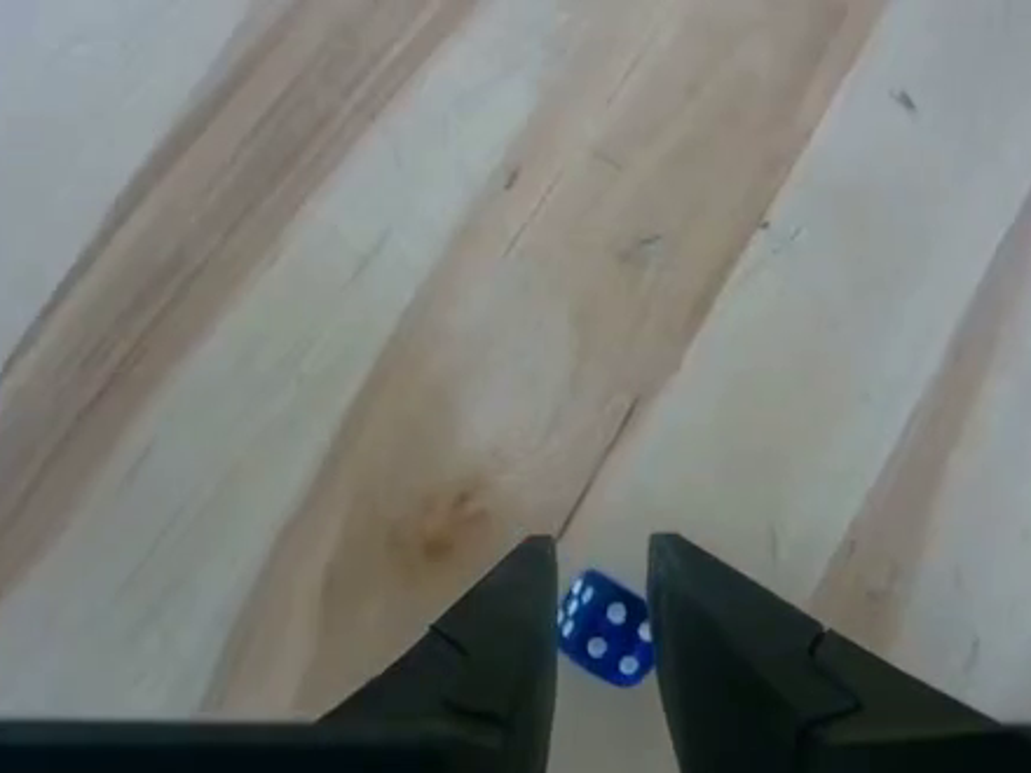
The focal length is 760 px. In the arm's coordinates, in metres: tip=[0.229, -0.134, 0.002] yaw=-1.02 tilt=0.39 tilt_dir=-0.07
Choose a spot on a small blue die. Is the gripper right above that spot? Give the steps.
Small blue die: pixel (603, 610)
Where the gripper would land: (568, 535)
Error right in the picture ~ 0.002 m
Error up in the picture ~ -0.010 m
Picture right, in the arm's axes = (cos(yaw), sin(yaw)) = (cos(-1.02), sin(-1.02)) = (0.523, -0.852)
Picture up, in the arm's axes = (-sin(yaw), cos(yaw)) = (0.852, 0.523)
Move = error right * picture right + error up * picture up = 0.002 * (0.523, -0.852) + (-0.010) * (0.852, 0.523) = (-0.007, -0.007) m
New position = tip + move = (0.229, -0.134) + (-0.007, -0.007) = (0.222, -0.141) m
Length of the move = sqrt((-0.007)**2 + (-0.007)**2) = 0.010 m
Lined up (within 0.02 m)? 0.010 < 0.02, so yes
